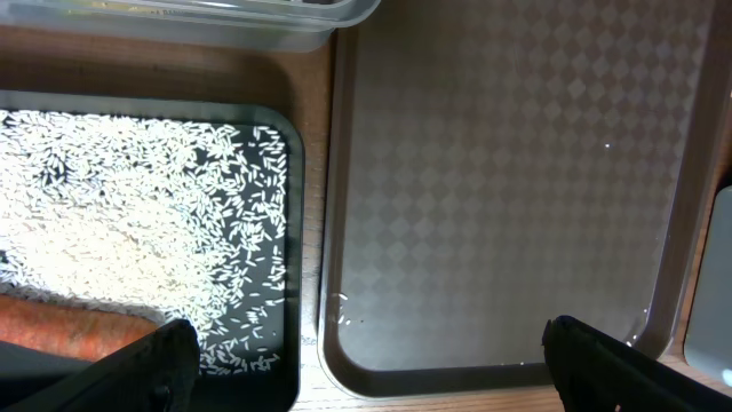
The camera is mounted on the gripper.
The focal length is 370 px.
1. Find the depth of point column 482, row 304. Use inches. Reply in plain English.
Looking through the camera, point column 482, row 304 is about 11.1 inches away.
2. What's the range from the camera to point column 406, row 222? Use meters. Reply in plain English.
Seen from the camera, point column 406, row 222 lies at a depth of 0.258 meters.
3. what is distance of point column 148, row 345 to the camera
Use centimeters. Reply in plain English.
The camera is separated from point column 148, row 345 by 7.7 centimeters.
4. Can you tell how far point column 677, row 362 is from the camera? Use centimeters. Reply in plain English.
Looking through the camera, point column 677, row 362 is about 34.0 centimeters away.
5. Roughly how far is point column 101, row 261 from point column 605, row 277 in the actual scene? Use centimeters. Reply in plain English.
distance from point column 101, row 261 to point column 605, row 277 is roughly 36.5 centimeters
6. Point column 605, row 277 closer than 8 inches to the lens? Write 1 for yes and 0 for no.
0
